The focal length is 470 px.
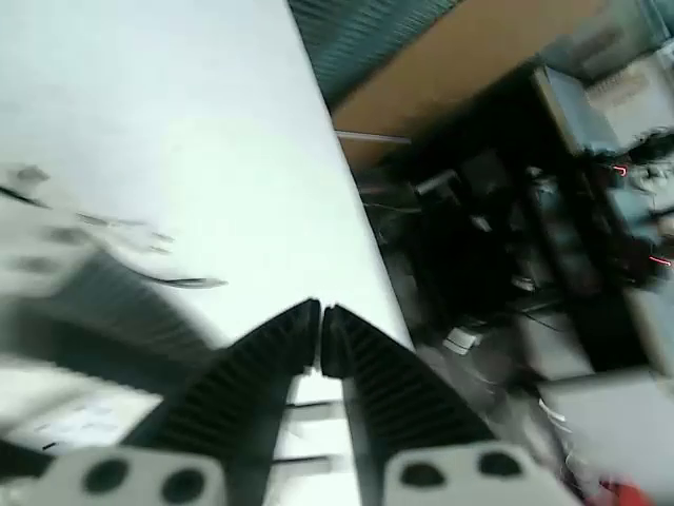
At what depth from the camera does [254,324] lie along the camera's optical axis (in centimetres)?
42.3

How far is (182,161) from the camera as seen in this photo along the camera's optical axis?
43.2 centimetres

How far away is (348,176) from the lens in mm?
594

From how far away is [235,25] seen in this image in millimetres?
546

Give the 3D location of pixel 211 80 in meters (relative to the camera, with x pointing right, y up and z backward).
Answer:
(-0.141, 0.178, -0.491)

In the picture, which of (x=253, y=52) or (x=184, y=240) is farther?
(x=253, y=52)

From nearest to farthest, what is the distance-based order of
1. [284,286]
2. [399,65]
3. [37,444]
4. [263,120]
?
[37,444] < [284,286] < [263,120] < [399,65]

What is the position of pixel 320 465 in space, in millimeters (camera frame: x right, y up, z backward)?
(-24, -187, -420)

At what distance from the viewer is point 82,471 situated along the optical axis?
68 millimetres

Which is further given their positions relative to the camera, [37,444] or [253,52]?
[253,52]

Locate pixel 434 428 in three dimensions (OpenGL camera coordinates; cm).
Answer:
(1.6, -3.1, -8.5)

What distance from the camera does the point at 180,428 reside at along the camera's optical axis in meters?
0.083

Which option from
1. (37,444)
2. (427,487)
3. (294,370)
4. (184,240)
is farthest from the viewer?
(184,240)

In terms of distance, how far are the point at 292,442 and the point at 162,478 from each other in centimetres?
36.5

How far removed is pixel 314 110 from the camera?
0.594 metres

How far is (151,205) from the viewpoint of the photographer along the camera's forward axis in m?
0.395

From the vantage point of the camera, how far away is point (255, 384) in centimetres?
9.5

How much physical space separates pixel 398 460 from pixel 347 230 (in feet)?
1.597

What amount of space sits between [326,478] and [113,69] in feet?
1.325

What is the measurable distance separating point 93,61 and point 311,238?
0.253 m

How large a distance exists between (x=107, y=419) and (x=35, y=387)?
4.9 cm

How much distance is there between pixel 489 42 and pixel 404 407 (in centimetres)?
130.6
